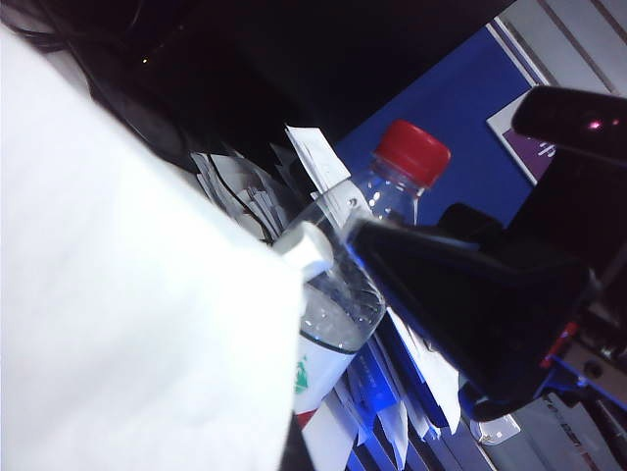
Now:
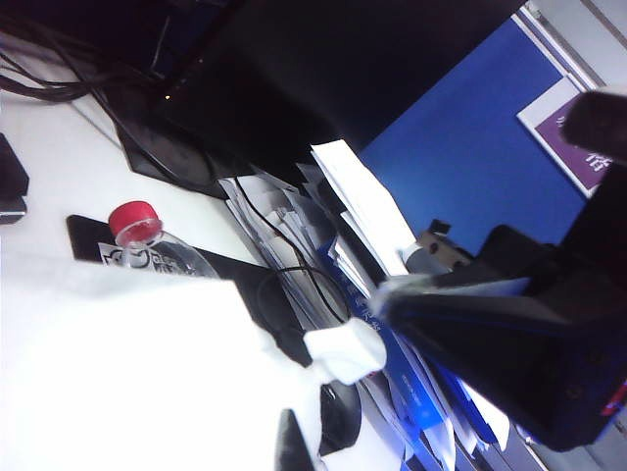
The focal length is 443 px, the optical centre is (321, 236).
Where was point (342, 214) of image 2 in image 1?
[311, 194]
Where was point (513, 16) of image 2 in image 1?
[488, 25]
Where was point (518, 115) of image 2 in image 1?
[488, 121]
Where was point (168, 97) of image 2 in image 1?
[144, 61]
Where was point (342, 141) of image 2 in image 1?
[317, 129]
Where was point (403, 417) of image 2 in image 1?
[358, 401]
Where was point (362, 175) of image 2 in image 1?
[335, 164]
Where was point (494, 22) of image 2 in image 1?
[469, 29]
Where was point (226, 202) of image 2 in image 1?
[197, 176]
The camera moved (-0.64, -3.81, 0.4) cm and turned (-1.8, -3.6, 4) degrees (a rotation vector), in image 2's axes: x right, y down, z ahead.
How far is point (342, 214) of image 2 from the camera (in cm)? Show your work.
Same point in image 1: (311, 194)
Lens distortion: small
Corrected for the turn = (311, 194) rotated by (1.8, 3.6, -4) degrees = (335, 180)
Disparity in y = 180 - 214 = -34 px
Pixels from centre = 180 - 236 = -56 px
Depth = (focal length * move down - pixels from centre * move ahead) / disparity = (443 * (-3.81) - (-56) * 0.4) / (-34) = (-1687.83 - (-22.4)) / (-34) = -1665.43 / (-34) = 49.0 cm
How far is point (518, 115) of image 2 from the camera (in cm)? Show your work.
Same point in image 1: (488, 121)
Lens distortion: small
Corrected for the turn = (488, 121) rotated by (1.8, 3.6, -4) degrees = (513, 90)
Disparity in y = 90 - 115 = -25 px
Pixels from centre = 90 - 236 = -146 px
Depth = (focal length * move down - pixels from centre * move ahead) / disparity = (443 * (-3.81) - (-146) * 0.4) / (-25) = (-1687.83 - (-58.4)) / (-25) = -1629.43 / (-25) = 65.2 cm
